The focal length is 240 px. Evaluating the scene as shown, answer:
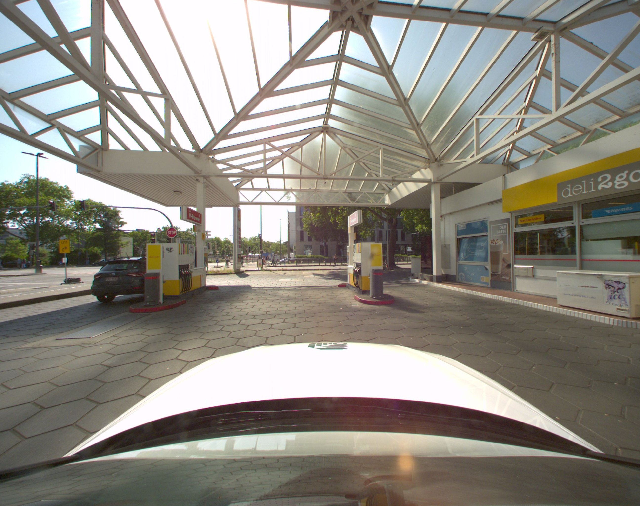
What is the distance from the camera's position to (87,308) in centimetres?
735

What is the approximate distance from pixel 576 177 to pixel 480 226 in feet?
12.6

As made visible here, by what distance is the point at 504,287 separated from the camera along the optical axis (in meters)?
8.92

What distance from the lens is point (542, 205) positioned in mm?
7512

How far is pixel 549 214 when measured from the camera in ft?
29.2

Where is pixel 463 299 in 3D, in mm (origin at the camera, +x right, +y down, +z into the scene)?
(4538, 1534, 7818)

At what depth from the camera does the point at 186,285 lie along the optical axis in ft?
27.6

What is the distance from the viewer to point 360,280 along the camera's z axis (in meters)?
8.76

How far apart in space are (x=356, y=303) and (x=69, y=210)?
7018 centimetres

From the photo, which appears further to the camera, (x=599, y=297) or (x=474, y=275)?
(x=474, y=275)

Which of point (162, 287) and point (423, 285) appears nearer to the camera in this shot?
point (162, 287)

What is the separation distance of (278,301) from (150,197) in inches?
441

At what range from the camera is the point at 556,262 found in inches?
282

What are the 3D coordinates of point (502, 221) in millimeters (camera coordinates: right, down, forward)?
(6696, -1111, 9010)

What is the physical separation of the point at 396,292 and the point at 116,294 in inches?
385

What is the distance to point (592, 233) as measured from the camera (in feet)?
20.8

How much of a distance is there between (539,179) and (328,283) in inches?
373

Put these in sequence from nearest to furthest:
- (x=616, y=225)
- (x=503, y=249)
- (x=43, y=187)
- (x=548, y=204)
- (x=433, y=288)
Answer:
(x=616, y=225) < (x=548, y=204) < (x=503, y=249) < (x=433, y=288) < (x=43, y=187)

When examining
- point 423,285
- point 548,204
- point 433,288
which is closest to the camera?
point 548,204

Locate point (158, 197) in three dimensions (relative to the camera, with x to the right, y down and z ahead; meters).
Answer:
(-9.54, -3.07, 13.77)

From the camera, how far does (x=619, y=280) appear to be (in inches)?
201

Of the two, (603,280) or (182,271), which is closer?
(603,280)

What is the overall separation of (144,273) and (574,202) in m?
13.4
